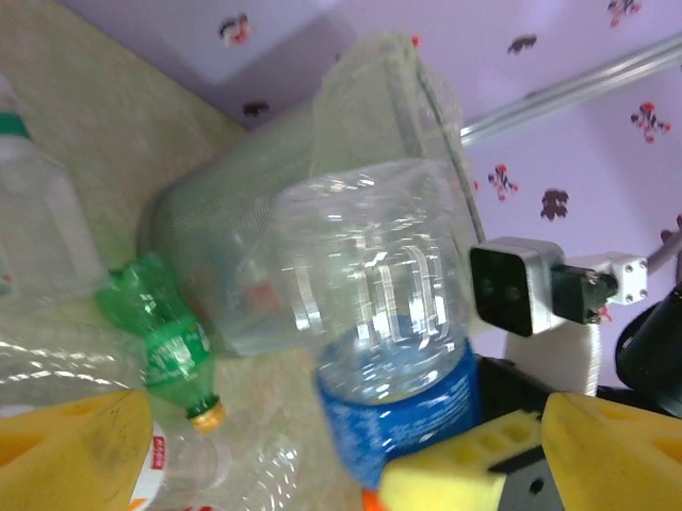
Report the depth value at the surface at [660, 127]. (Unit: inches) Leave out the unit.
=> 27.0
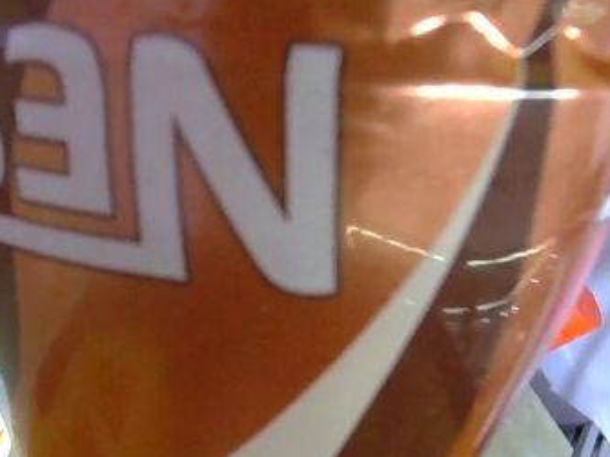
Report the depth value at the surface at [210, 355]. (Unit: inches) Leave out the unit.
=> 2.0
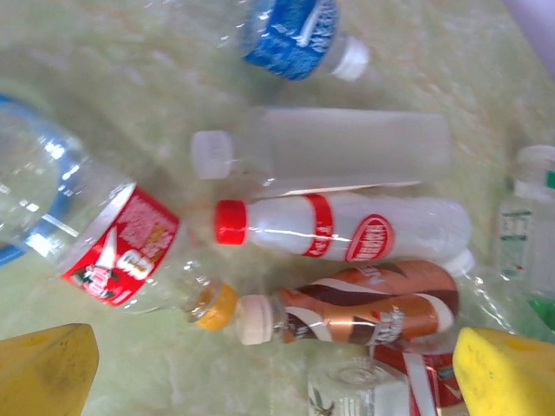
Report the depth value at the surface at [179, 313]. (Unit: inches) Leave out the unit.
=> 9.5
